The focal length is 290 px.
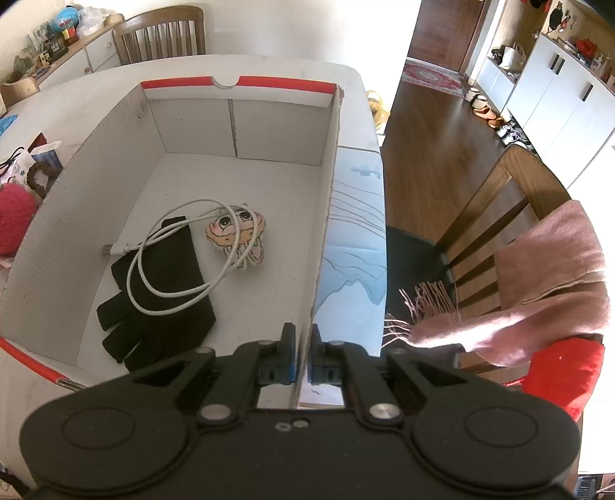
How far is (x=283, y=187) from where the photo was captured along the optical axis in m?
0.297

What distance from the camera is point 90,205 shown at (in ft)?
0.670

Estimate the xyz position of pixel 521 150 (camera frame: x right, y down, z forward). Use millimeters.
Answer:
(385, -198, 379)

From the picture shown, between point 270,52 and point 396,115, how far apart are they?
0.986 metres

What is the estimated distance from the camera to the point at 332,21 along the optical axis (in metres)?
0.874

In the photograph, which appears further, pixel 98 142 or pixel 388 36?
pixel 388 36

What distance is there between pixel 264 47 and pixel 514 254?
122.9 cm

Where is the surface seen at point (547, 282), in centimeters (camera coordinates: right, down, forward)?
(36.3, 3.2, 31.9)

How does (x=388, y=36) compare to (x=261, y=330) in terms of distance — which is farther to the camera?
(x=388, y=36)

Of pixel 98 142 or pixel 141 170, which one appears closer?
pixel 98 142

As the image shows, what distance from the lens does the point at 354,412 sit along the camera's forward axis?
0.192 feet

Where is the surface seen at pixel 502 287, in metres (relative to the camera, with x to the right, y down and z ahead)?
(0.354, 0.047, 0.429)

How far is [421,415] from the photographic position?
0.174 ft

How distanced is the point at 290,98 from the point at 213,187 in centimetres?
12.4

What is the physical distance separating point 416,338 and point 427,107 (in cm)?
191.0

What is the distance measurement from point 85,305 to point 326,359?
241 mm

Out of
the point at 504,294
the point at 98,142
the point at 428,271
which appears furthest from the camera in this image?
the point at 428,271

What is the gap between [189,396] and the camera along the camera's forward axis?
63mm

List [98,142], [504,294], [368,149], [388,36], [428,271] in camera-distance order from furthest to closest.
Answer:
[388,36] → [428,271] → [504,294] → [368,149] → [98,142]

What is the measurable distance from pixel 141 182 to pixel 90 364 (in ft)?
0.660

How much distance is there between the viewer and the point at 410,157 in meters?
1.463

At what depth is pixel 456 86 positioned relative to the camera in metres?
2.059

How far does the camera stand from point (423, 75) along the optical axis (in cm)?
207.2
